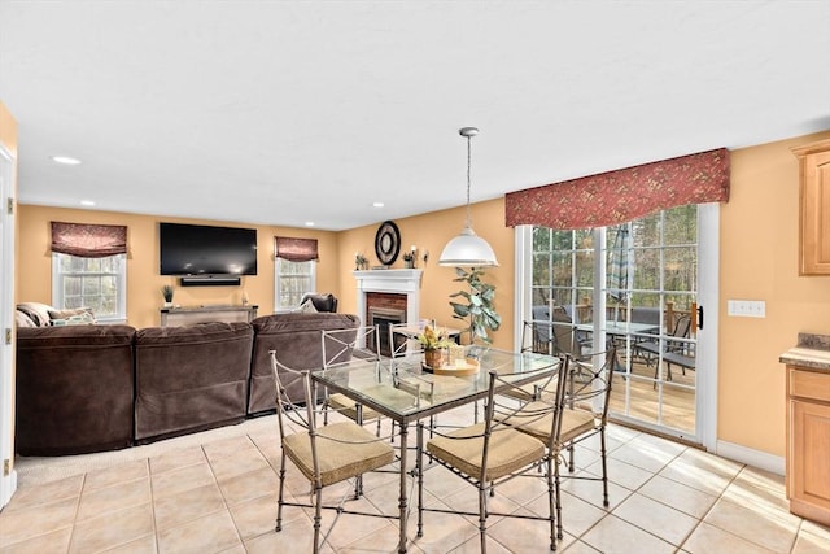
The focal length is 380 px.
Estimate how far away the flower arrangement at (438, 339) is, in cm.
264.3
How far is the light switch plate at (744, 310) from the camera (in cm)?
285.7
